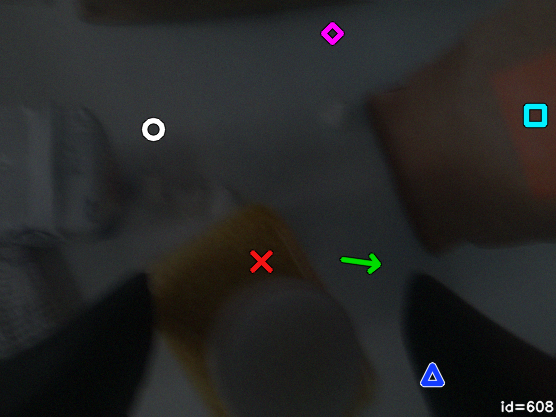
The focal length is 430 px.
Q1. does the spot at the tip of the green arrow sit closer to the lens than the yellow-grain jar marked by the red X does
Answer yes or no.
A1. no

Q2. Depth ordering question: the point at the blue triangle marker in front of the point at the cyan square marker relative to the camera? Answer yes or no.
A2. yes

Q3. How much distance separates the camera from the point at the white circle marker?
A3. 260 mm, roughly.

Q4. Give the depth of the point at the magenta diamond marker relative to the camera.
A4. Depth: 316 mm.

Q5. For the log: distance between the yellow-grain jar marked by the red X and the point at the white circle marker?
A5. I get 159 mm.

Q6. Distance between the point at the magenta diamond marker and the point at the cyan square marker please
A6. I get 158 mm.

